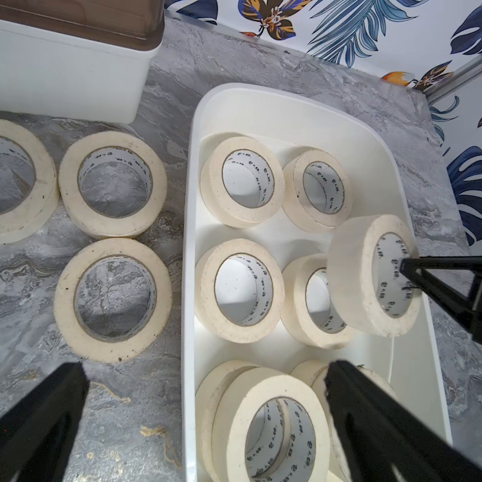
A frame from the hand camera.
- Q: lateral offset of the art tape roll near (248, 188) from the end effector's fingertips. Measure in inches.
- 2.5in to the right
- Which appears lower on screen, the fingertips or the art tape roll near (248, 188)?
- the fingertips
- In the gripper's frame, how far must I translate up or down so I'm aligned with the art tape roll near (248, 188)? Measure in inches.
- 1.9in down
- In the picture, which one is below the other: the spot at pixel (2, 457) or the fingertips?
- the spot at pixel (2, 457)
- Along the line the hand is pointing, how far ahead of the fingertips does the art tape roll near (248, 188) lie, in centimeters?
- 32.3cm
